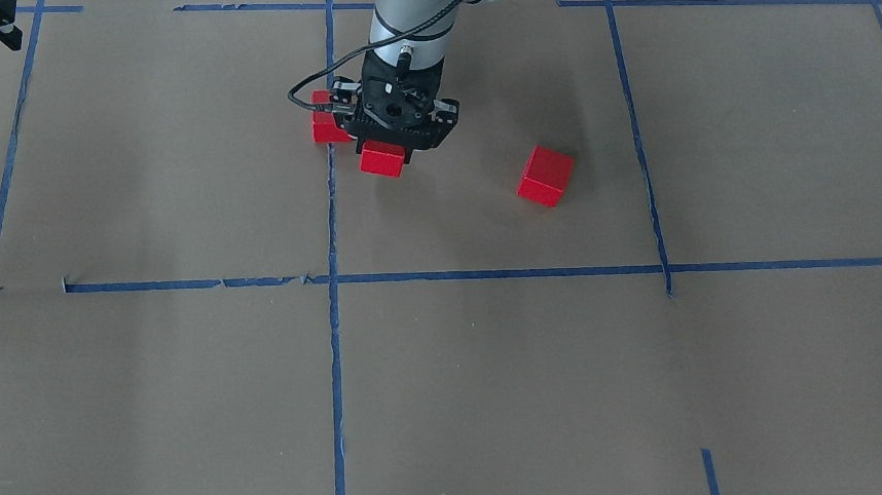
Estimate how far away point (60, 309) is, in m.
0.810
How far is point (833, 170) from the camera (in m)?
0.925
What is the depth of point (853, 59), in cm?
100.4
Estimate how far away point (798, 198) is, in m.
0.899
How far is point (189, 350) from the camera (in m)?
0.790
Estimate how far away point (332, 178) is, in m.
0.888
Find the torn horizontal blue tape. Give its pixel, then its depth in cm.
(143, 286), 82.0 cm
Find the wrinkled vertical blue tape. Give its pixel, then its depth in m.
(615, 40), 0.997 m
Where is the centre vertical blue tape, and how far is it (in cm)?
(338, 412), 77.6 cm
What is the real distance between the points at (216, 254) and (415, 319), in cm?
24.8
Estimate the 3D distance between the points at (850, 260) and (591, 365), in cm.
36.7
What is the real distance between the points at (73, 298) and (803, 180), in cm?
91.6
